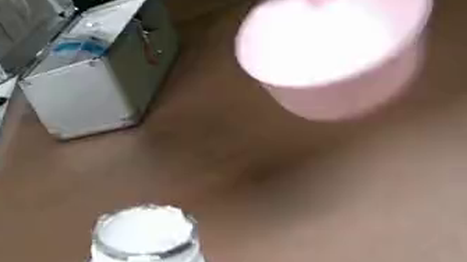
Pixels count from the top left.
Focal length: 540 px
the box at x=99, y=74 how wide
1. 0.734 m 2. 0.454 m 3. 1.186 m 4. 0.281 m
4
